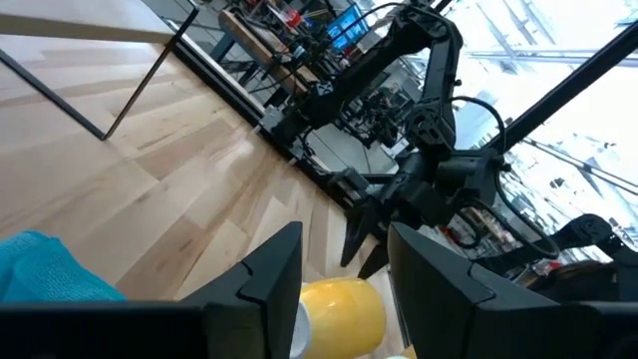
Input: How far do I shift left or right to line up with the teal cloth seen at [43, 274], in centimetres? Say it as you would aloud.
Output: Nineteen centimetres to the left.
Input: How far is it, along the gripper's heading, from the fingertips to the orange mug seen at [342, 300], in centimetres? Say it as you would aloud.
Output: Seventeen centimetres.
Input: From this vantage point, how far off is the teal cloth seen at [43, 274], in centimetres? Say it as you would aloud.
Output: Twenty-one centimetres.
